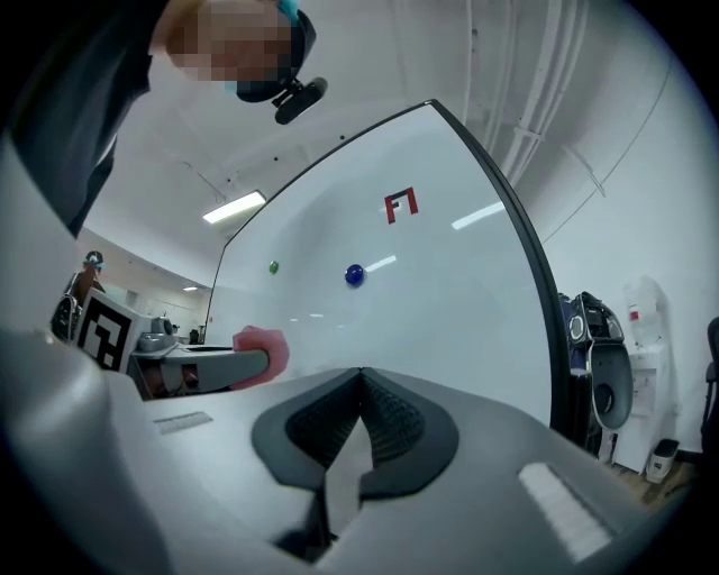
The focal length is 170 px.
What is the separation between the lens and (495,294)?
0.151m

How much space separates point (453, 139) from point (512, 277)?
26.4 cm

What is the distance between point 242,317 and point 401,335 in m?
0.487

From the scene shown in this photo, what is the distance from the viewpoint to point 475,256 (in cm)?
17.2

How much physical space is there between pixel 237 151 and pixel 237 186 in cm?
75.8

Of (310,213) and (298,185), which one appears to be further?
(298,185)

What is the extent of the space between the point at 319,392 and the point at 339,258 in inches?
9.32

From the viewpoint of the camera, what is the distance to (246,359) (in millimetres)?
137

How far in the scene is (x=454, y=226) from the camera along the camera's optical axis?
195 millimetres

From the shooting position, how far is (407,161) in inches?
10.61

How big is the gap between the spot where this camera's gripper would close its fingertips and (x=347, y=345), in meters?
0.128

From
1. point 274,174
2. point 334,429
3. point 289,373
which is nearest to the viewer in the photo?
point 334,429

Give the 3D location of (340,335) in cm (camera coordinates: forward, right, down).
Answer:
(24.1, -3.0, 7.6)

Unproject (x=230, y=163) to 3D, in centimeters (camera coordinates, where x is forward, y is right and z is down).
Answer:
(204.5, -215.8, -198.6)

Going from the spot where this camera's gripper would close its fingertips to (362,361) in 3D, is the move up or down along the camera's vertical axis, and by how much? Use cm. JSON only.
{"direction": "down", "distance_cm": 4.9}

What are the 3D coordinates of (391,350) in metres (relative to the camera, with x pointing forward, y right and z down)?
(0.195, 0.037, 0.082)

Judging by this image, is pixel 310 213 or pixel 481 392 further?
pixel 310 213

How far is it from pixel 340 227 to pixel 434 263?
188 mm

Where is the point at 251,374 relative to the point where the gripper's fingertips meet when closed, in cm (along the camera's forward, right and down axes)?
(2.7, -9.8, 3.4)

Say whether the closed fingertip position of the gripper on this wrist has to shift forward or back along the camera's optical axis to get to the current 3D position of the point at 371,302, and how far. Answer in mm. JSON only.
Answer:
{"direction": "forward", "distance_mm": 123}

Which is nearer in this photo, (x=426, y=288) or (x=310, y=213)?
(x=426, y=288)

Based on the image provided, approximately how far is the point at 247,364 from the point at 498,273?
0.893 feet

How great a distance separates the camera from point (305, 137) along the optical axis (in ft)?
6.191

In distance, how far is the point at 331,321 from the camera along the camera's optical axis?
0.257 m

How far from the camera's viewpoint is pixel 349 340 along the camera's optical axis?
9.06 inches

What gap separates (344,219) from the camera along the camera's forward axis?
31.2cm

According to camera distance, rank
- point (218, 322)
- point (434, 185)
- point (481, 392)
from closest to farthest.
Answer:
1. point (481, 392)
2. point (434, 185)
3. point (218, 322)
